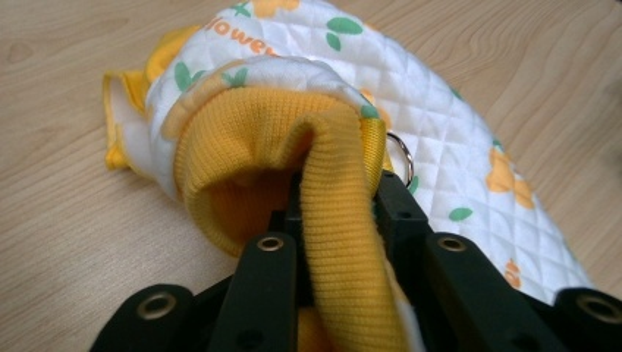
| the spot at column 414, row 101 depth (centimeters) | 11.4 |
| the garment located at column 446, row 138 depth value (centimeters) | 11.3 |
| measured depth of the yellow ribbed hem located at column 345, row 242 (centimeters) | 6.7 |
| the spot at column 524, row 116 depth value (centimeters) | 19.9 |
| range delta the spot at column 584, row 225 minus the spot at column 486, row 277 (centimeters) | 10.6 |
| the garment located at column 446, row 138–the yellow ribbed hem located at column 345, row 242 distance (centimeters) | 6.7 |
